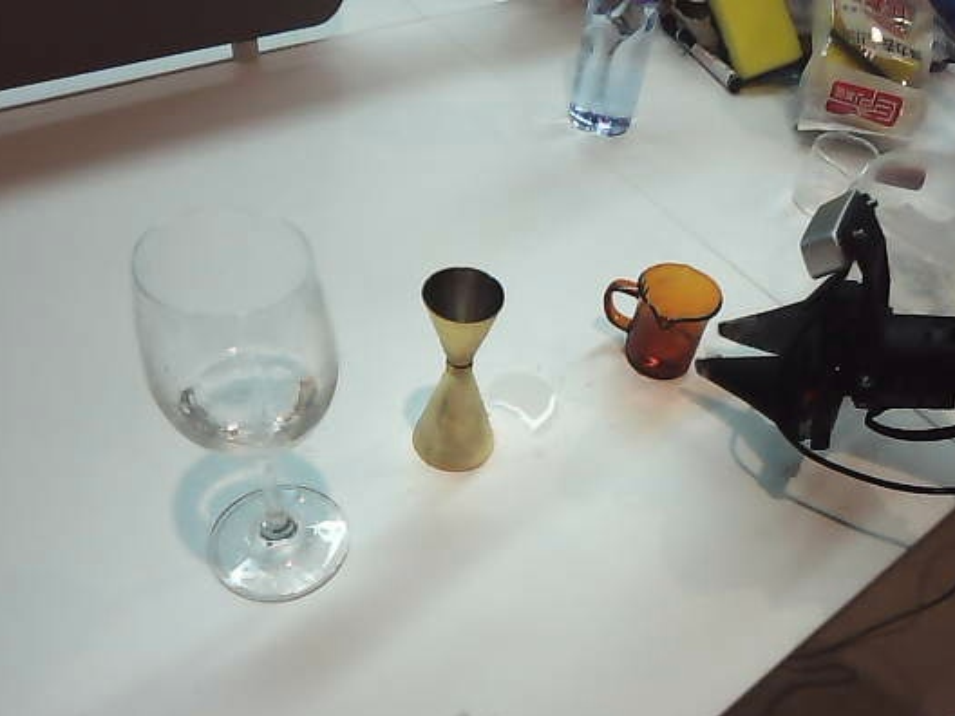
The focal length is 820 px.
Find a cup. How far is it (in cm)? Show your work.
Pixel: (679, 297)
Endpoints: (629, 361), (680, 265)
Size in the image = √((680 - 629)² + (361 - 265)²) = 109 px
Physical size ≈ 7.5 cm
Depth = focal length × physical size / size in the image = 820 × 7.5 / 109 = 56.4 cm
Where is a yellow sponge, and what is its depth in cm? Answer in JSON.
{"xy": [760, 37], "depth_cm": 85.1}
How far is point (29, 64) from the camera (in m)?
0.634
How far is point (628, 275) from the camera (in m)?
0.654
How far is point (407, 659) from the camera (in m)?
0.431
